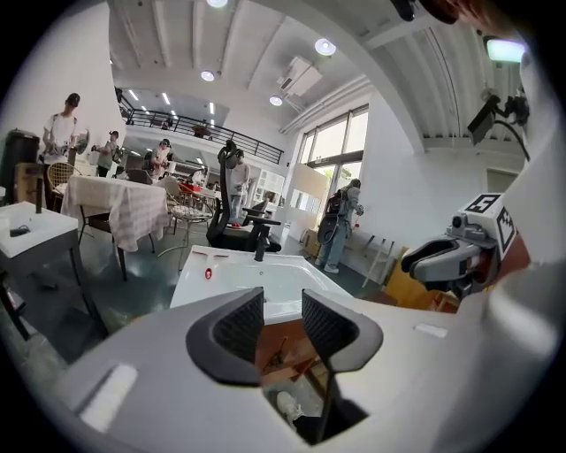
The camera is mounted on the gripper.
Need the closer of the surface at column 340, row 238 and the surface at column 328, row 279 to the camera. Use a full sentence. Between the surface at column 340, row 238 and the surface at column 328, row 279, the one more in the foreground is the surface at column 328, row 279.
How far back from the lens is the surface at column 396, row 195? Use a full sentence. The picture puts the surface at column 396, row 195 at a depth of 1.94 m.
At what distance from the camera does the surface at column 393, row 175 appear? Use a full sentence. The surface at column 393, row 175 has a depth from the camera of 1.99 m.
how far is the surface at column 261, row 142 from the surface at column 328, row 279 in real life
Use a full sentence. The actual distance between the surface at column 328, row 279 and the surface at column 261, row 142 is close to 6.70 m.
Estimate depth: the surface at column 321, row 137. Use a full sentence. The scene depth at the surface at column 321, row 137 is 4.53 m.
